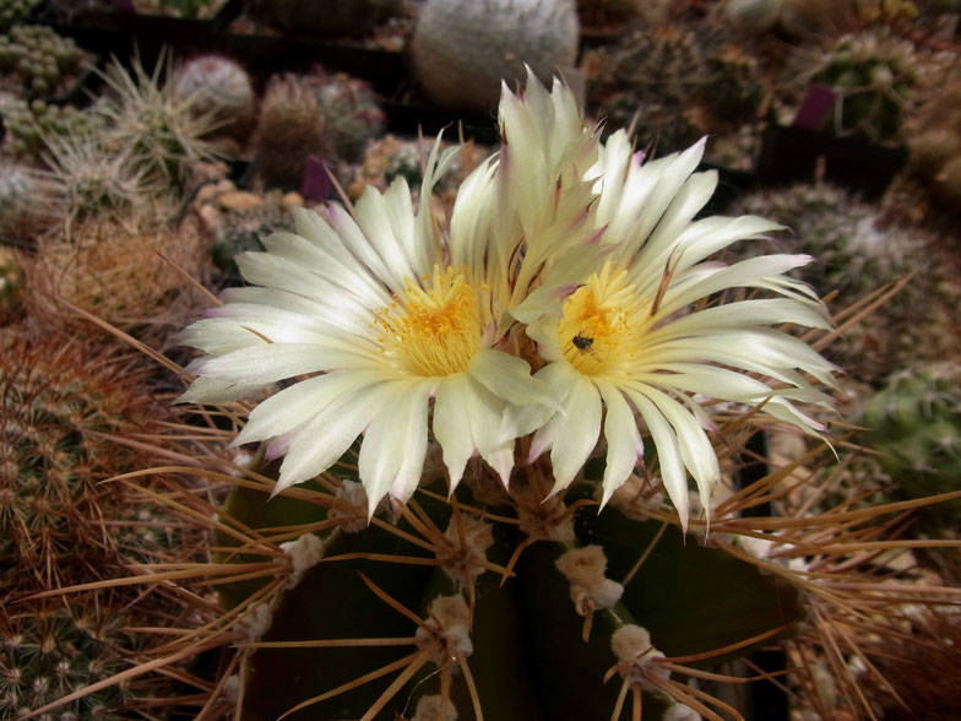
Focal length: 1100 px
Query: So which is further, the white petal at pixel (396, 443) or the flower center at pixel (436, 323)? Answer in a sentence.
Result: Of the white petal at pixel (396, 443) and the flower center at pixel (436, 323), the more distant from the viewpoint is the flower center.
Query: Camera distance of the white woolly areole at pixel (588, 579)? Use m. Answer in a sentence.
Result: The distance from the camera to the white woolly areole at pixel (588, 579) is 0.234m.
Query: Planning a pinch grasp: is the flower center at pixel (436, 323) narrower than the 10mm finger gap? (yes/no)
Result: No
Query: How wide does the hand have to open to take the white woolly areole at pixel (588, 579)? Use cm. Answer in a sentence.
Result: The true width of the white woolly areole at pixel (588, 579) is 0.9cm.
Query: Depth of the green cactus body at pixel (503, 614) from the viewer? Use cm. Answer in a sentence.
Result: The depth of the green cactus body at pixel (503, 614) is 24.6cm.
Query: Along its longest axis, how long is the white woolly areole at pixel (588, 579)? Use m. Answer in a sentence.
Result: The longest side of the white woolly areole at pixel (588, 579) is approximately 0.014m.
